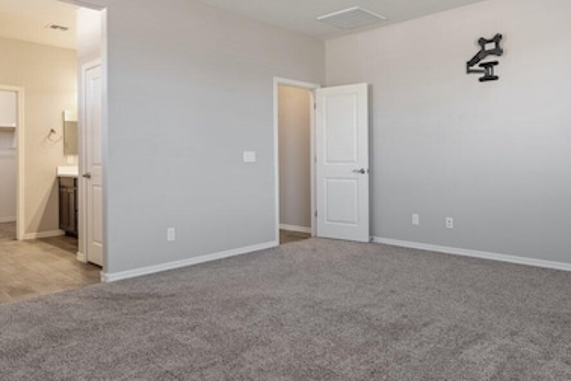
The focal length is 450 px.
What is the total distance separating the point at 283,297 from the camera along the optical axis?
3.52 meters

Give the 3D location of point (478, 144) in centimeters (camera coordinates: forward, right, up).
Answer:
(482, 209, 51)

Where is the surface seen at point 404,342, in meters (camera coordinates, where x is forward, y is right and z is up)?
(2.67, 0.69, -0.87)

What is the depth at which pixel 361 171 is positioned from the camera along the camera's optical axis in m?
5.67

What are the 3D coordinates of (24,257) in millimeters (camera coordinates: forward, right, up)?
(5087, -2917, -735)

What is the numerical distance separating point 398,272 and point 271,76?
9.00 ft

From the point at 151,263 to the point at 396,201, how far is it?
9.74 ft

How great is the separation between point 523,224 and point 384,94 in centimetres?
220

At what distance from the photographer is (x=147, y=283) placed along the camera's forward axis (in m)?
3.94

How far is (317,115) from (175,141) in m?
2.30

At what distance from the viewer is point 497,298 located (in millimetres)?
3468

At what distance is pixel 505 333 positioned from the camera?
9.19ft

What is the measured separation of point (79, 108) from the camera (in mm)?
4839

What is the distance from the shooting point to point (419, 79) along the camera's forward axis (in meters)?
5.24

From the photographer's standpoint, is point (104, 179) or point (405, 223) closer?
point (104, 179)

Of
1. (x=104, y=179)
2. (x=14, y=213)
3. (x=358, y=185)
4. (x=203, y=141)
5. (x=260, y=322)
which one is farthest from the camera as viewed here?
(x=14, y=213)

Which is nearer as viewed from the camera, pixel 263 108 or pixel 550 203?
pixel 550 203

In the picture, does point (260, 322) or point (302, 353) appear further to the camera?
point (260, 322)

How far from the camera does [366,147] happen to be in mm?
5623

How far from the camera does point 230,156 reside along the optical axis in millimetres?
4987

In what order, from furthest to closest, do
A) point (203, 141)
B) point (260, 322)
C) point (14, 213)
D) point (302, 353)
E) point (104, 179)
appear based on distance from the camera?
point (14, 213) > point (203, 141) > point (104, 179) > point (260, 322) > point (302, 353)

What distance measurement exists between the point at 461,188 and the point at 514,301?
71.3 inches

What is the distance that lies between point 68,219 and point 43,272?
2.09m
